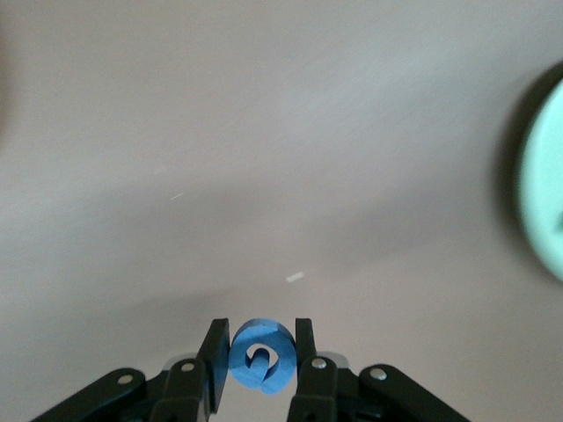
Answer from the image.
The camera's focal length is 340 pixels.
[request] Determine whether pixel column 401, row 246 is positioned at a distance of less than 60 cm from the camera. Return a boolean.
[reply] True
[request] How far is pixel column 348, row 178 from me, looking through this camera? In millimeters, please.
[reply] 255
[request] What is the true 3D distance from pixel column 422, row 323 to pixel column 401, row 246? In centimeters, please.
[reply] 7
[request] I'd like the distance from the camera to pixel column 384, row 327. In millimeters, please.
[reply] 276
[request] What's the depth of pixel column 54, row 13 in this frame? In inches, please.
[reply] 9
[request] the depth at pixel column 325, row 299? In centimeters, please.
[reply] 27
